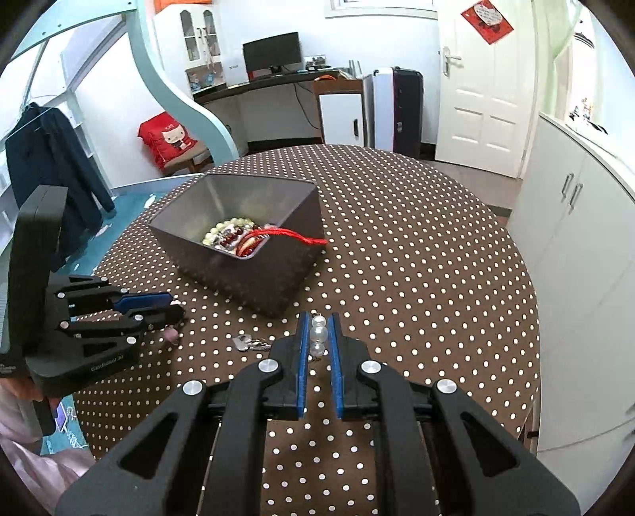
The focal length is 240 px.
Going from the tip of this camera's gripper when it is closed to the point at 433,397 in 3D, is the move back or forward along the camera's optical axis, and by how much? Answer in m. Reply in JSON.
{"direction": "back", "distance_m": 0.069}

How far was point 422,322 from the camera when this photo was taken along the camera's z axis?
0.17 m

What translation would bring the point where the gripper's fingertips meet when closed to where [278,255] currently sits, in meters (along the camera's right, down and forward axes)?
(-0.027, -0.039, 0.035)

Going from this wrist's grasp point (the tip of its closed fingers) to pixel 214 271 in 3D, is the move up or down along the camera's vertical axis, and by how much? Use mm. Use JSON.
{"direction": "up", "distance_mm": 27}

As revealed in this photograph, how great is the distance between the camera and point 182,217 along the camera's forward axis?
234 millimetres

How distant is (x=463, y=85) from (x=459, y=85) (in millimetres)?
30

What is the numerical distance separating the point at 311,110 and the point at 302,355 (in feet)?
7.57

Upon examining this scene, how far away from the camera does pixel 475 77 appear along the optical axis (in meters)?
1.17

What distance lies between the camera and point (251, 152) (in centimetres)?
241.7

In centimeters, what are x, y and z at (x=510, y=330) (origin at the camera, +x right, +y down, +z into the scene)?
(15.8, 5.8, 14.7)

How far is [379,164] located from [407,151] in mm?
1452

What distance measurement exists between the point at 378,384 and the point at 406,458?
0.03m

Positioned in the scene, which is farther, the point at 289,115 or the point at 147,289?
the point at 289,115

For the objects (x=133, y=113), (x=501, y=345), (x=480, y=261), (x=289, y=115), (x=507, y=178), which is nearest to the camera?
(x=501, y=345)

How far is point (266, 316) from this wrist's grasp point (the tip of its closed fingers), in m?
0.08

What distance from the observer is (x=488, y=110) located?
131.3 centimetres

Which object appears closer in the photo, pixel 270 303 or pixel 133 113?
pixel 270 303

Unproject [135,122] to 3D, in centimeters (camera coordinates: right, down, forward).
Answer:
(-133.9, -101.5, 122.7)

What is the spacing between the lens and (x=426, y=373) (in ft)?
0.47

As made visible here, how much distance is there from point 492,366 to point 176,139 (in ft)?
6.81

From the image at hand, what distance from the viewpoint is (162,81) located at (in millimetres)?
579

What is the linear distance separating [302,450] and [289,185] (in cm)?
20.5

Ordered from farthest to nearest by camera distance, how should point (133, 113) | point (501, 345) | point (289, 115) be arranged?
point (289, 115) → point (133, 113) → point (501, 345)

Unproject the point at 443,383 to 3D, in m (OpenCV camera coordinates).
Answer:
(0.040, 0.039, 0.063)

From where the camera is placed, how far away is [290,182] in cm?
20.6

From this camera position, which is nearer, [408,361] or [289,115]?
[408,361]

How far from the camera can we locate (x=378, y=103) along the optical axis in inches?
52.90
